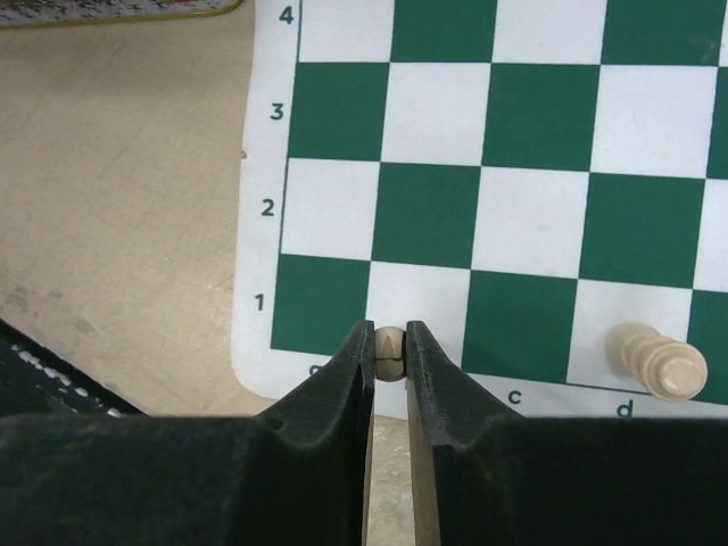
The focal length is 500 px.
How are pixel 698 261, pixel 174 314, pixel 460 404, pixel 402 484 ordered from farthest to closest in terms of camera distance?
1. pixel 174 314
2. pixel 402 484
3. pixel 698 261
4. pixel 460 404

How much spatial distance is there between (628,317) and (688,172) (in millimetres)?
52

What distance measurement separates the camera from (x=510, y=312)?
172mm

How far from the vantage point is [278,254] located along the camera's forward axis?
0.637ft

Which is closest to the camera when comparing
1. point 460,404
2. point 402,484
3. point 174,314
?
point 460,404

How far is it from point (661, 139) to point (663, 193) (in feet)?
0.060

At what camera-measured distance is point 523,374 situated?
0.170 m

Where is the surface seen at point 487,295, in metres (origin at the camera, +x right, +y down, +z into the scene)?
(0.044, 0.008, 0.174)

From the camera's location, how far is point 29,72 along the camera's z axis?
0.739ft

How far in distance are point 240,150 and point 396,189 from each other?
2.57 inches

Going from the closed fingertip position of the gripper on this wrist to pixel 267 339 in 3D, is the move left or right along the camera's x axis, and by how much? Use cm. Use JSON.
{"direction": "left", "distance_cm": 4.5}

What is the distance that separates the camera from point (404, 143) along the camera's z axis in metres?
0.181

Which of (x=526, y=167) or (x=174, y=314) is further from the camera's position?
(x=174, y=314)

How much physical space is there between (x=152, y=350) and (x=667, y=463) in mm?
209

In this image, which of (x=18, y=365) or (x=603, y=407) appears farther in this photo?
(x=18, y=365)

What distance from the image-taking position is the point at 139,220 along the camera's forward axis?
0.693 feet

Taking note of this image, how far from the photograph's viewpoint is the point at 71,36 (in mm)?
220

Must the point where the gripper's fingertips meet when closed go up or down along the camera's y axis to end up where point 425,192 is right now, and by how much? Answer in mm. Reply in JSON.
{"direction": "up", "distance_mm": 47}

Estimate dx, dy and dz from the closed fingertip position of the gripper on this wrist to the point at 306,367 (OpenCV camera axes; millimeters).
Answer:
(-30, 19, 42)

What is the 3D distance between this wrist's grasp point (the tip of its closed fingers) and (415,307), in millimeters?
33

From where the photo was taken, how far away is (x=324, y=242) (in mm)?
189

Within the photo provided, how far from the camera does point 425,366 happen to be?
10.3cm

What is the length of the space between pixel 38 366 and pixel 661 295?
25.1 cm

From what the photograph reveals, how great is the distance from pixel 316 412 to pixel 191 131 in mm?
160

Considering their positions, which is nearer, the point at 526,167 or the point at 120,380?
the point at 526,167

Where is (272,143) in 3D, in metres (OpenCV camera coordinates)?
(-0.035, -0.050, 0.194)

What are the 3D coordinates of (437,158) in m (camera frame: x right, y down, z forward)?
(0.027, -0.041, 0.178)
